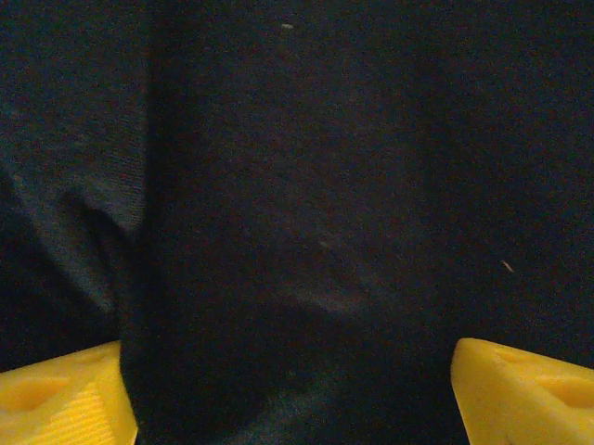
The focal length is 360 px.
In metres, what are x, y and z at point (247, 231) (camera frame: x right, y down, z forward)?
(-0.014, 0.003, 0.098)

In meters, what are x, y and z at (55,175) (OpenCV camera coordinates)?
(-0.062, -0.011, 0.090)

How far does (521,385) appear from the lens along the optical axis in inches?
2.63

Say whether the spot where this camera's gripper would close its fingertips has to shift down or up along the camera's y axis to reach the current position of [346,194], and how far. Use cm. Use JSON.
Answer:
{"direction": "up", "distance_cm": 4.2}

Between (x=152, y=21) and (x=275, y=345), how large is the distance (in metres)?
0.093

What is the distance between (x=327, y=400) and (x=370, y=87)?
0.293 ft

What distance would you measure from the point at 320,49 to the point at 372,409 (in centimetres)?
10.3

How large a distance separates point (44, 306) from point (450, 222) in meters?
0.113

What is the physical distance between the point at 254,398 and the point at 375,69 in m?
0.098

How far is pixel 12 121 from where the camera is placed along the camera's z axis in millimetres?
89

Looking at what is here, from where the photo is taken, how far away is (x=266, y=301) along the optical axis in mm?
97

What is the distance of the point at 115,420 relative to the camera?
0.077m

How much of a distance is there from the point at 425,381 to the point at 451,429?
0.056 ft

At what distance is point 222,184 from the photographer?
98 mm

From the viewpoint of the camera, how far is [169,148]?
3.85 inches

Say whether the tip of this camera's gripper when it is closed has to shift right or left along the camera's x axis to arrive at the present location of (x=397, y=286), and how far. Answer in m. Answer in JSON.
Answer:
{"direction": "right", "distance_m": 0.027}

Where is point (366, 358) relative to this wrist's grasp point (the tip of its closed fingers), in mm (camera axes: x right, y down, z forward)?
(18, 4, 7)

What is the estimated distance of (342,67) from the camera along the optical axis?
0.104 m

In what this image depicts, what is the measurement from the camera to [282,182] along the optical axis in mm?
100

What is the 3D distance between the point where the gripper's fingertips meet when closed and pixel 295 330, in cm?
0.7

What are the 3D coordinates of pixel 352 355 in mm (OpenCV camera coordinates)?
(14, 38, 100)

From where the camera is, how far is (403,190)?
0.106 metres
